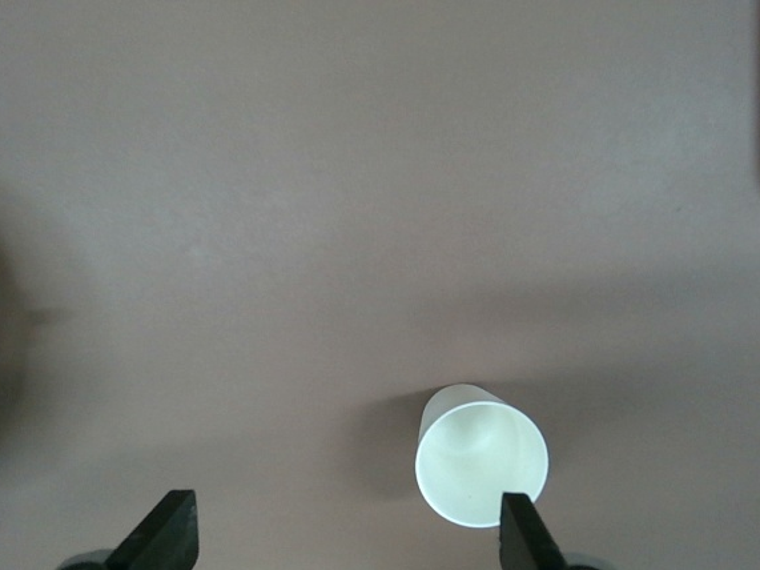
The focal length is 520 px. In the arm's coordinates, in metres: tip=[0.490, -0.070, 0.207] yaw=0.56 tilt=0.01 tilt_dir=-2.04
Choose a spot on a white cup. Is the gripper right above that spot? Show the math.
White cup: pixel (481, 449)
Where the gripper would land: (370, 383)
Offset right in the picture: about 0.080 m
Offset up in the picture: about -0.051 m
Picture right, in the arm's axes = (cos(yaw), sin(yaw)) = (cos(0.56), sin(0.56)) = (0.847, 0.531)
Picture up, in the arm's axes = (-sin(yaw), cos(yaw)) = (-0.531, 0.847)
Move = offset right * picture right + offset up * picture up = 0.080 * (0.847, 0.531) + (-0.051) * (-0.531, 0.847) = (0.095, -0.001) m
Goal = tip + move = (0.490, -0.070) + (0.095, -0.001) = (0.585, -0.071) m
Length of the move = sqrt(0.095^2 + (-0.001)^2) = 0.095 m
Lined up (within 0.02 m)? 0.095 >= 0.02, so no
